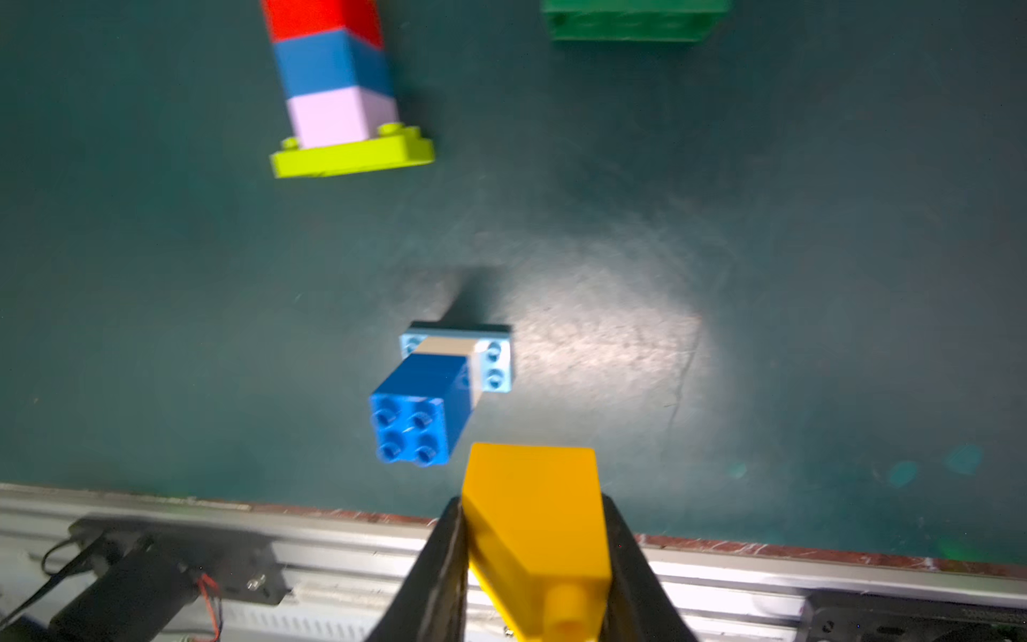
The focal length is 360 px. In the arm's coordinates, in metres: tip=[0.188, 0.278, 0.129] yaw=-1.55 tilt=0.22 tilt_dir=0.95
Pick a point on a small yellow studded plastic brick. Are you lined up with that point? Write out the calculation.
Small yellow studded plastic brick: pixel (535, 528)
Spot straight below the gripper: (523, 521)
Offset right in the picture: about 0.004 m
Offset up in the picture: about 0.011 m
Picture right, in the arm's axes = (cos(yaw), sin(yaw)) = (cos(-1.55), sin(-1.55)) = (0.021, -1.000)
Picture up, in the arm's axes = (-sin(yaw), cos(yaw)) = (1.000, 0.021)
Move = offset right * picture right + offset up * picture up = 0.004 * (0.021, -1.000) + 0.011 * (1.000, 0.021) = (0.011, -0.004) m
Goal = tip + move = (0.188, 0.278) + (0.011, -0.004) = (0.199, 0.274) m
Length of the move = sqrt(0.011^2 + (-0.004)^2) = 0.012 m
Lined up (within 0.02 m)? 0.012 < 0.02, so yes
